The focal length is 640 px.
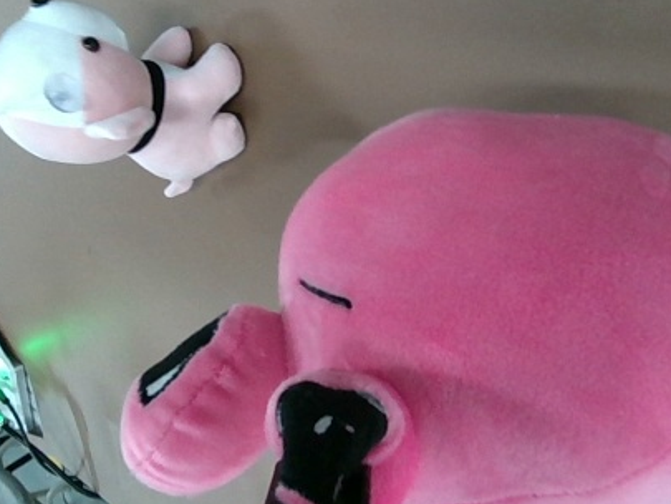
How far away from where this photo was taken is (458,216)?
7.54 inches

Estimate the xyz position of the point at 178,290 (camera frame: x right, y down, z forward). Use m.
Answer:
(-0.171, 0.043, 0.708)

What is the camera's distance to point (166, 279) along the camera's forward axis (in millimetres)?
715

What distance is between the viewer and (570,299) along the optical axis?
17.4 centimetres

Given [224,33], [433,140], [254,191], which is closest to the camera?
[433,140]

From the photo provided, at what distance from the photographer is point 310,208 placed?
0.692 feet

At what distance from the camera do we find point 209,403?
185 millimetres

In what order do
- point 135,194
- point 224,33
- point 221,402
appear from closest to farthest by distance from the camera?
point 221,402
point 224,33
point 135,194

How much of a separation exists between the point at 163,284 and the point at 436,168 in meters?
0.567

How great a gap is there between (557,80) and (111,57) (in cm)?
29.1

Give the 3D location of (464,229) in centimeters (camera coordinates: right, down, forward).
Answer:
(3.8, -0.7, 18.8)

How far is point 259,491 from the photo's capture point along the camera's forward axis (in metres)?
0.754

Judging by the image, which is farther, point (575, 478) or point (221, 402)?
point (221, 402)

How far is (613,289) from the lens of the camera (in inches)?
6.85

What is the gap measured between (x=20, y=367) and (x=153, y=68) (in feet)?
2.655

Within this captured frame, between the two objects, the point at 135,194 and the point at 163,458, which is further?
the point at 135,194

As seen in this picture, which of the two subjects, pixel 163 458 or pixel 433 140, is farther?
pixel 433 140

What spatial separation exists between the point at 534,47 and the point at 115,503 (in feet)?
3.327

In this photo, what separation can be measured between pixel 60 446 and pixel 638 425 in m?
1.177

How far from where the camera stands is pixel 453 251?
185 millimetres

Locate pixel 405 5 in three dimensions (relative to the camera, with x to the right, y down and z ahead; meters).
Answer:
(0.045, -0.158, 0.411)

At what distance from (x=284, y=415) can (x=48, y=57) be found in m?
0.361

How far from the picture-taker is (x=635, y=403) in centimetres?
16.6
